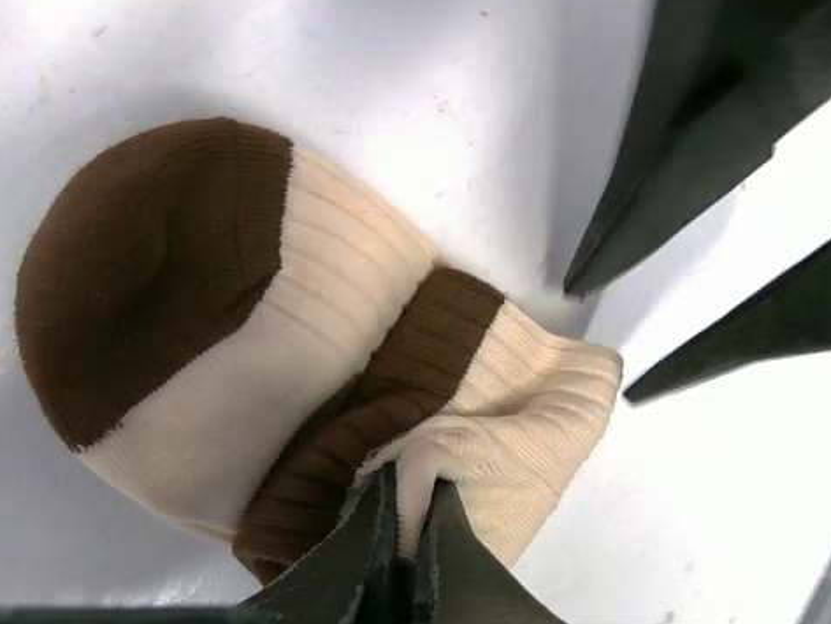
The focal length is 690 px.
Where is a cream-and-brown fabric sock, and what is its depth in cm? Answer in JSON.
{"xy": [246, 336], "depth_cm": 13.6}
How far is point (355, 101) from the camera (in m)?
0.15
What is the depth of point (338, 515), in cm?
14.2
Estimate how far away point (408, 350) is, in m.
0.15
